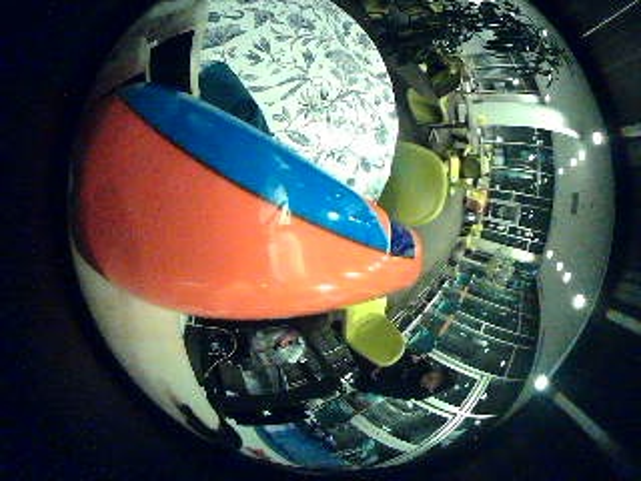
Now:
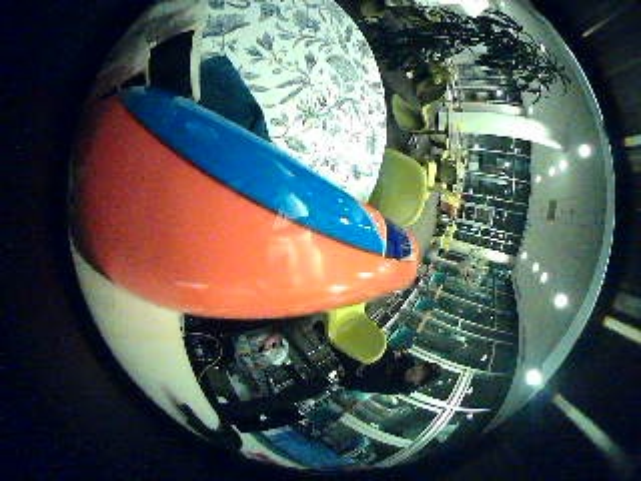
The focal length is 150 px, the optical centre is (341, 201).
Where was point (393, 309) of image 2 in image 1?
[416, 311]
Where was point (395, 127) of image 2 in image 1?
[414, 122]
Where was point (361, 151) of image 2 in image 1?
[369, 142]
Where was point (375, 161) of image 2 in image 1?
[386, 153]
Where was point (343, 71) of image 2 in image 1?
[344, 64]
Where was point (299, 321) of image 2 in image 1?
[317, 321]
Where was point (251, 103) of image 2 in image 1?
[249, 100]
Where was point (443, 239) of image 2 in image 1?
[469, 239]
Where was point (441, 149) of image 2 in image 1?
[463, 143]
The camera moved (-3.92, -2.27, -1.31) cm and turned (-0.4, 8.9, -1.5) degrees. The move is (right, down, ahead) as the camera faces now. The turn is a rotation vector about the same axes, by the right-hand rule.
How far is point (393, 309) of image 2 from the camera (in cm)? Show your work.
Match in image 1: (416, 311)
Lens distortion: too large to triangulate
Depth by eye ≈ 273.8 cm
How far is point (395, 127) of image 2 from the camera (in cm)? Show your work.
Match in image 1: (414, 122)
Lens distortion: too large to triangulate
Depth by eye ≈ 214.9 cm
